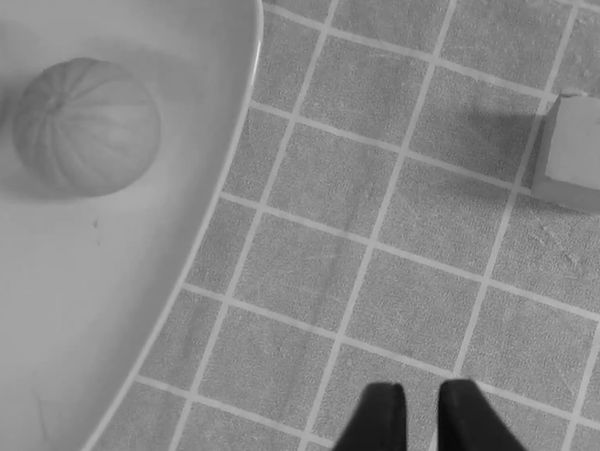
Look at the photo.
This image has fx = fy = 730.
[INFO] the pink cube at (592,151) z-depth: 25.5 centimeters
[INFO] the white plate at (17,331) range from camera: 30.4 centimeters
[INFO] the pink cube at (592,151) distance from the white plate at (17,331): 23.1 centimeters
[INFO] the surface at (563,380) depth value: 27.6 centimeters
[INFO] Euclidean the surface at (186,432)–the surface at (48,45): 16.8 centimeters
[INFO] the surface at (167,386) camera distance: 30.0 centimeters
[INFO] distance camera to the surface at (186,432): 29.6 centimeters
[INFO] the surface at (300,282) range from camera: 29.9 centimeters
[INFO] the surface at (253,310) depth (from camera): 30.1 centimeters
